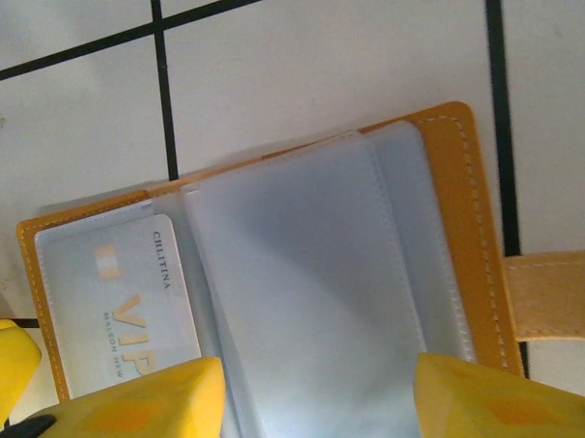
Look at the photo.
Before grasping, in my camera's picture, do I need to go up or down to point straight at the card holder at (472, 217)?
up
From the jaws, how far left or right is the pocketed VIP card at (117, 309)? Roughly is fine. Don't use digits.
three inches to the left
